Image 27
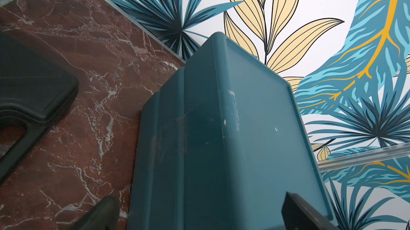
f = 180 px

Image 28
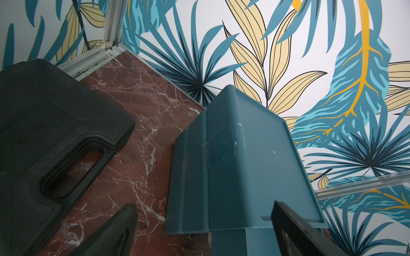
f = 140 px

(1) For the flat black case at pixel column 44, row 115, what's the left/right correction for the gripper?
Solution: left 23.6 centimeters
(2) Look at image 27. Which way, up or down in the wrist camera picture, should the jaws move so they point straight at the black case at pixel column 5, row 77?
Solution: up
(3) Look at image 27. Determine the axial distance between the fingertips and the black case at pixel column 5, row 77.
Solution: 12.1 centimeters
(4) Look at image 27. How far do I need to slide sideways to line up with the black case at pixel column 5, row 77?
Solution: left 21.5 centimeters
